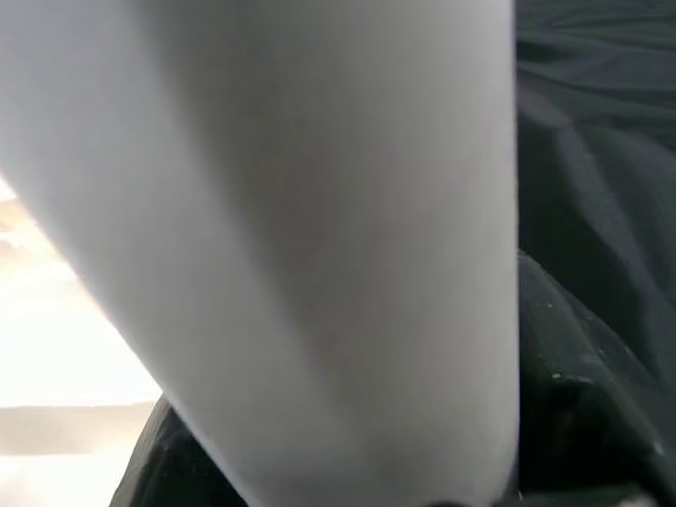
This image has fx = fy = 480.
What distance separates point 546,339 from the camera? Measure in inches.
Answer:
2.5 inches.
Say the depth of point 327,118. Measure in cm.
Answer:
4.4 centimetres.
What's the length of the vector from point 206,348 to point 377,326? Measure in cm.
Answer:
2.1 centimetres.
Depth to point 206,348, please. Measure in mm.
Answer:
60 millimetres.
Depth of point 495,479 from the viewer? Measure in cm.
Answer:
6.5 centimetres.
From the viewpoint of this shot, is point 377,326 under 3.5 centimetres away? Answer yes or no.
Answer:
No.
